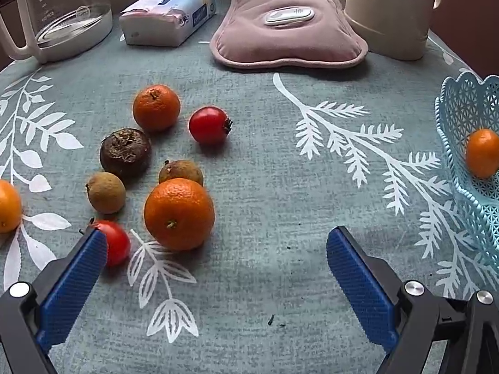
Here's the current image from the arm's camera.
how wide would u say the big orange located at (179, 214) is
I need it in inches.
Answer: About 1.5 inches
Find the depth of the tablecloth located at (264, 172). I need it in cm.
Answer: About 19.0 centimeters
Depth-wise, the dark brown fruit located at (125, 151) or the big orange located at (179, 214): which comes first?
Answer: The big orange
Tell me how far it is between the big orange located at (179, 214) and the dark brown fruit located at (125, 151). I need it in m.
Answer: About 0.078 meters
